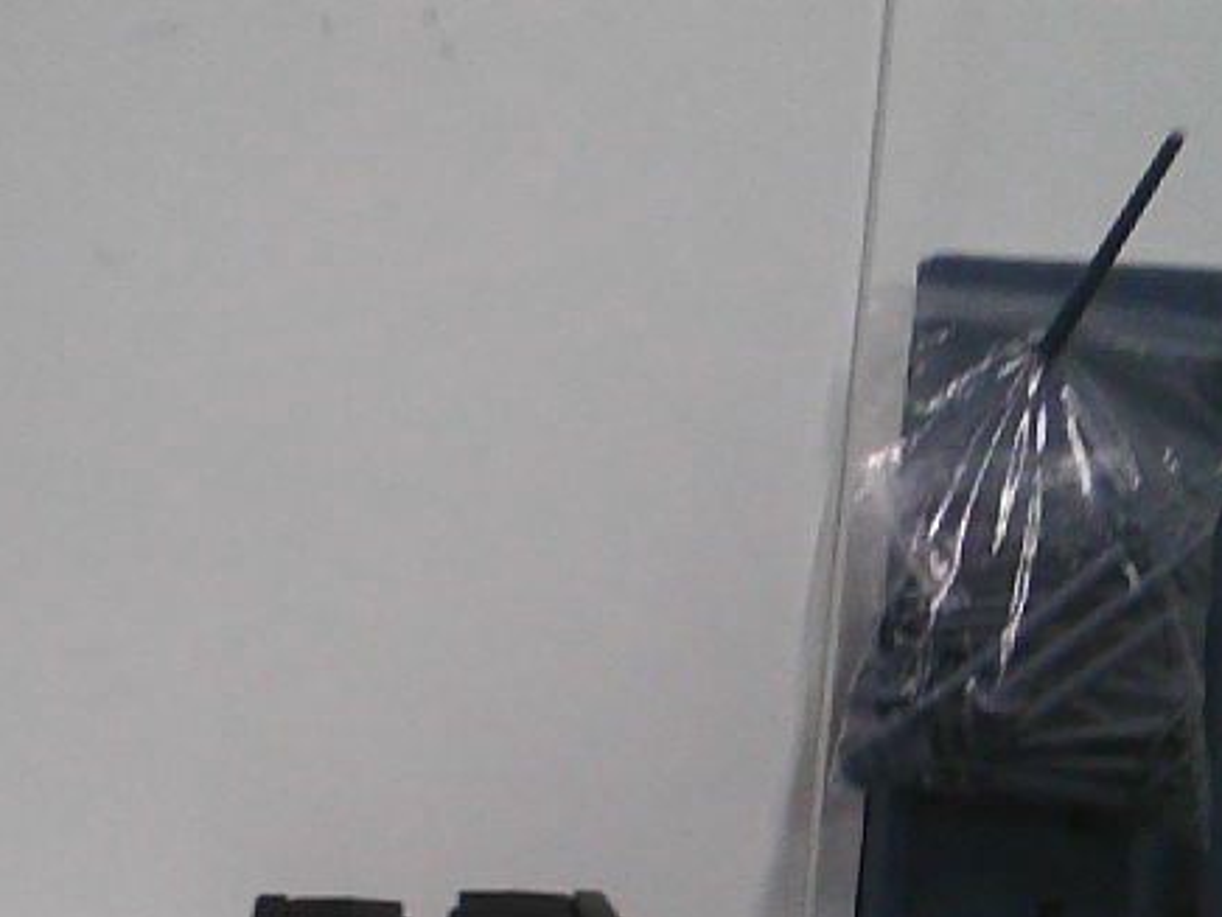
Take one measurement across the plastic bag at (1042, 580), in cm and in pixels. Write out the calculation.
Physical size ≈ 23.1 cm
Endpoints: (1011, 794), (1080, 330)
Size in the image = sqrt((1080 - 1011)^2 + (794 - 330)^2) = 469 px
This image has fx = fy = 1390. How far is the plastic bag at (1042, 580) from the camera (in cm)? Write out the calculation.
Depth = focal length * physical size / size in the image = 1390 * 23.1 / 469 = 68.5 cm
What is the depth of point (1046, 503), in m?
0.673
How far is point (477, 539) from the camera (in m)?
0.744
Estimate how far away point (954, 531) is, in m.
0.678
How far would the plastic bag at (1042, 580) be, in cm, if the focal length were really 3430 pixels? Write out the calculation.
Depth = focal length * physical size / size in the image = 3430 * 23.1 / 469 = 168.9 cm
